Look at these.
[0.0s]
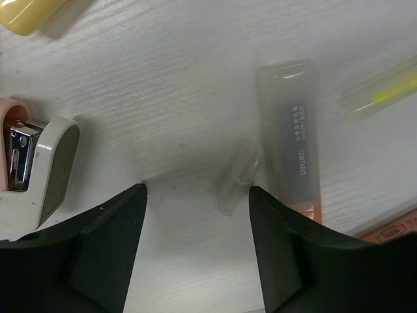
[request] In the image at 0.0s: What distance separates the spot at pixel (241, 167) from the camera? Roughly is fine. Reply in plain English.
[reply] Relative to the camera, the spot at pixel (241, 167) sits at a depth of 14 cm.
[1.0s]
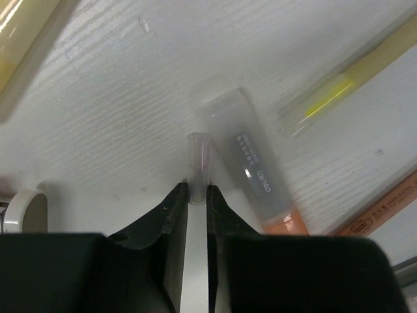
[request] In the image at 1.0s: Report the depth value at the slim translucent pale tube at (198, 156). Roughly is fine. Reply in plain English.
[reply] The range from the camera to the slim translucent pale tube at (198, 156) is 14 cm.
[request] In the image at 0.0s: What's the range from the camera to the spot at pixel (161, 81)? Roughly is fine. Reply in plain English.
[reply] In camera coordinates, the spot at pixel (161, 81) has a depth of 12 cm.
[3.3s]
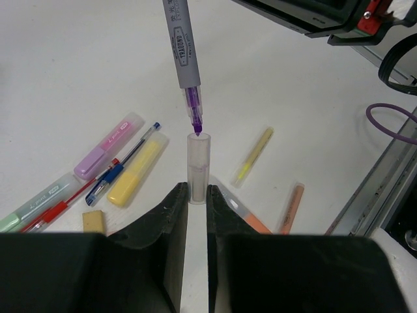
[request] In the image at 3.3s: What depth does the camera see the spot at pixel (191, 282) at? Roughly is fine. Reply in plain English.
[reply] The image puts the spot at pixel (191, 282) at a depth of 30 cm.
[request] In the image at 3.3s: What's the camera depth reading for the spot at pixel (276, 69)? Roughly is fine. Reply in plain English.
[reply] Looking through the camera, the spot at pixel (276, 69) is about 47 cm away.
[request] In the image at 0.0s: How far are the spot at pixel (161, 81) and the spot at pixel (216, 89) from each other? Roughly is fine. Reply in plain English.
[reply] The straight-line distance between the spot at pixel (161, 81) and the spot at pixel (216, 89) is 3 cm.
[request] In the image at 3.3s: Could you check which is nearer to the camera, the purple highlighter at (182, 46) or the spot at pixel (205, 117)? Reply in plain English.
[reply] For the purple highlighter at (182, 46) versus the spot at pixel (205, 117), closer to the camera is the purple highlighter at (182, 46).
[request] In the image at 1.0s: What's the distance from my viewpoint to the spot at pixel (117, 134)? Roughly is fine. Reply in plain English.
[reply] Looking through the camera, the spot at pixel (117, 134) is about 13 cm away.
